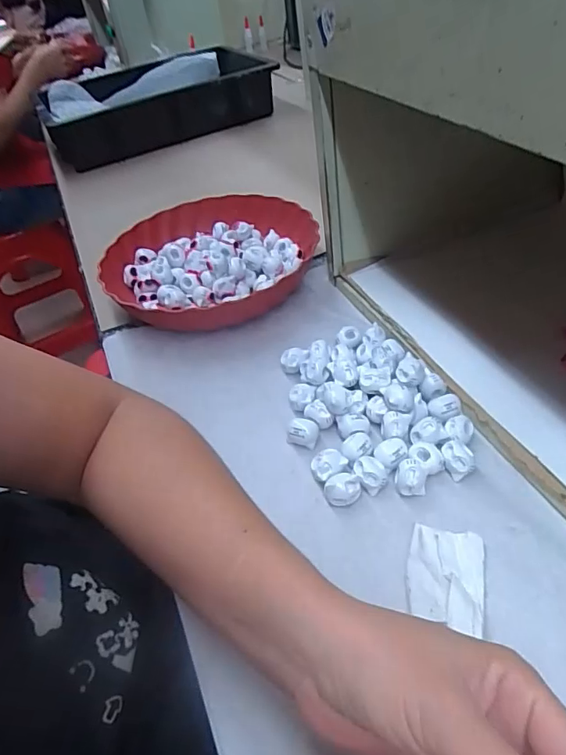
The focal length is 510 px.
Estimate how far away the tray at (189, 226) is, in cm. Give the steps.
Edges: (99, 284), (320, 237)
Actual span ≈ 25.7 cm
Apparent span = sqrt((320 - 99)^2 + (284 - 237)^2) = 226 px
Depth = focal length * actual span / apparent span = 510 * 25.7 / 226 = 58.0 cm
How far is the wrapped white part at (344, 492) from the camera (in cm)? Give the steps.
Edges: (323, 489), (362, 489)
Actual span ≈ 2.8 cm
Apparent span = 362 - 323 = 39 px
Depth = focal length * actual span / apparent span = 510 * 2.8 / 39 = 36.6 cm
